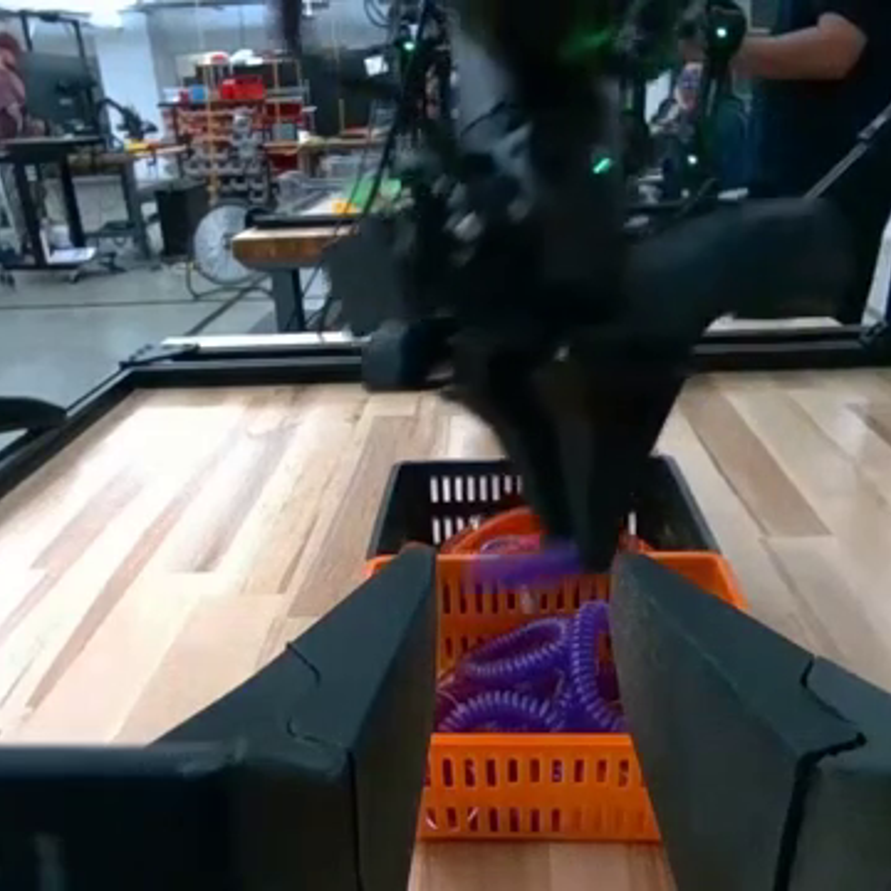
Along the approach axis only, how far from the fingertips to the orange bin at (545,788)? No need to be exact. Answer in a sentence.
The forward distance from the fingertips along the tool axis to the orange bin at (545,788) is 12 cm.

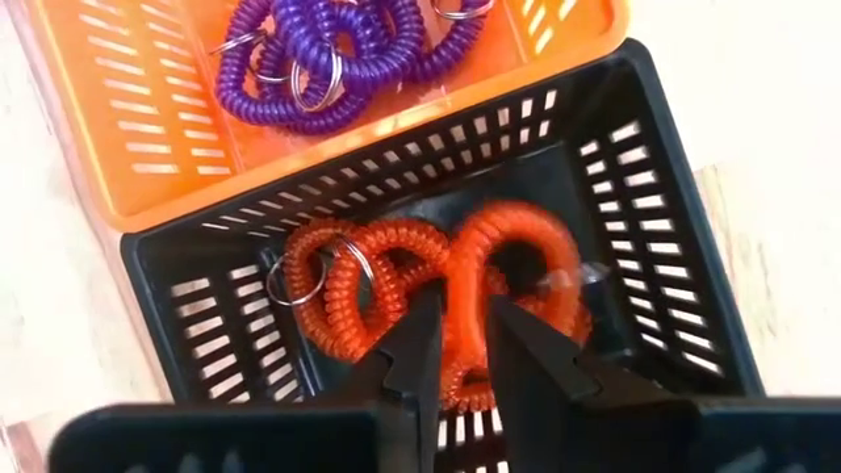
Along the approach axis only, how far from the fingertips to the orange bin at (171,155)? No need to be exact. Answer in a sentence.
The forward distance from the fingertips along the tool axis to the orange bin at (171,155) is 5 cm.

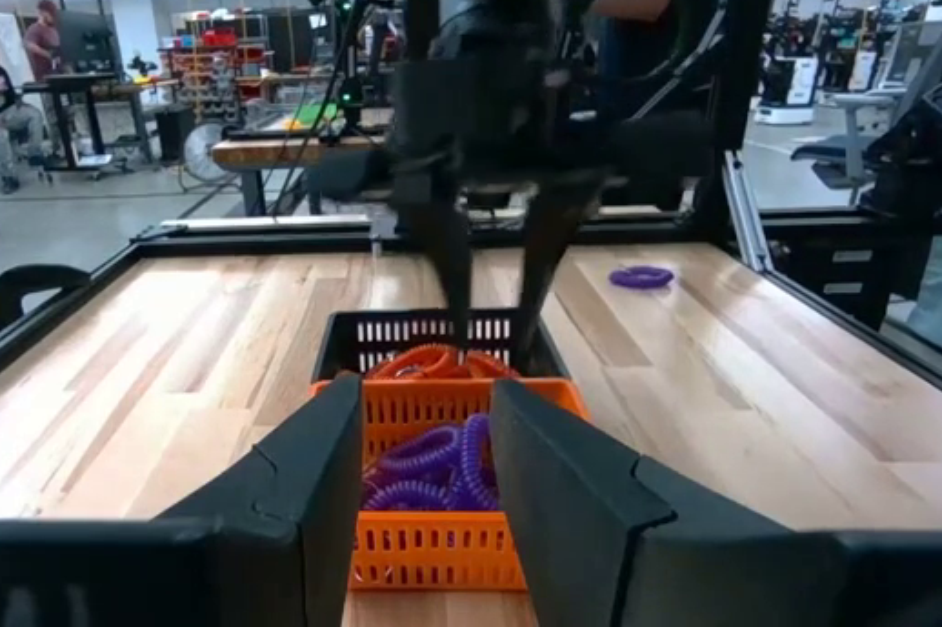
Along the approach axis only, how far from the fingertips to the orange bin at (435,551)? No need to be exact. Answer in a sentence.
The forward distance from the fingertips along the tool axis to the orange bin at (435,551) is 12 cm.

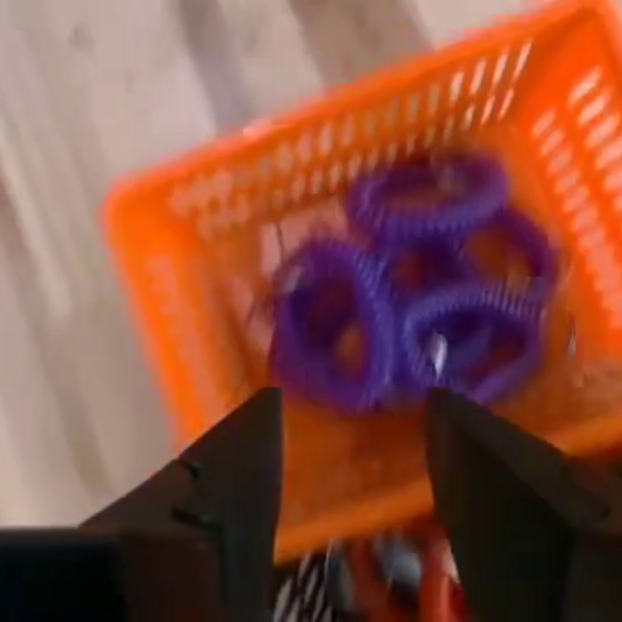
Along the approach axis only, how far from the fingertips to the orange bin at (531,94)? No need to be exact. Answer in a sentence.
The forward distance from the fingertips along the tool axis to the orange bin at (531,94) is 10 cm.

